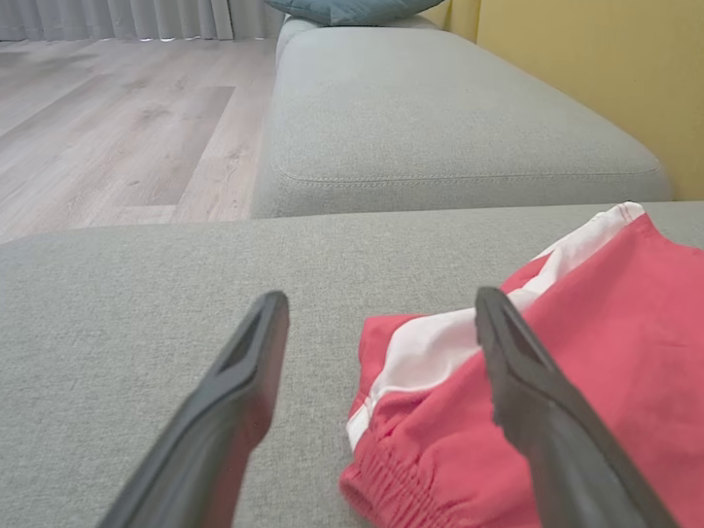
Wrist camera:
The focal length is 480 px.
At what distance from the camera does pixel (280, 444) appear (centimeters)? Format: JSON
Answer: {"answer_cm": 21.2}
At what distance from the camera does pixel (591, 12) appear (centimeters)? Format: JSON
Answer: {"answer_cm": 84.4}
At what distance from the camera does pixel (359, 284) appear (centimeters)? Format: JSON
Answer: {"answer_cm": 31.1}
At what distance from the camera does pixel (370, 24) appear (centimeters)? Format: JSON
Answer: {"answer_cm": 151.1}
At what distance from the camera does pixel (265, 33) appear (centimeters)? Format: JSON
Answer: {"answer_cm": 342.5}
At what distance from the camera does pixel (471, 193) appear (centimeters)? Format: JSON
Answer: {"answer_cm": 57.4}
